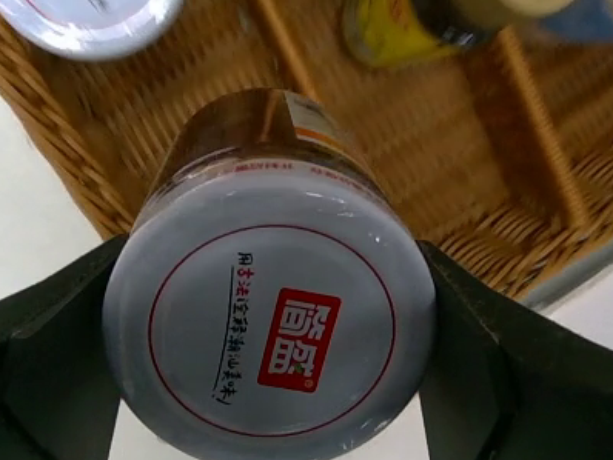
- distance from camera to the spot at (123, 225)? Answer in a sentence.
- The depth of the spot at (123, 225) is 24.3cm.
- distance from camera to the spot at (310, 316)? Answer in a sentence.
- The depth of the spot at (310, 316) is 10.8cm.
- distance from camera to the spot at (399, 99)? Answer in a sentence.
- The depth of the spot at (399, 99) is 31.0cm.
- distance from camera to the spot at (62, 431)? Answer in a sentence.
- The depth of the spot at (62, 431) is 10.1cm.
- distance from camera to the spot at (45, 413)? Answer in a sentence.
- The depth of the spot at (45, 413) is 9.4cm.
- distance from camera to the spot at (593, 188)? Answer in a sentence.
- The depth of the spot at (593, 188) is 31.8cm.
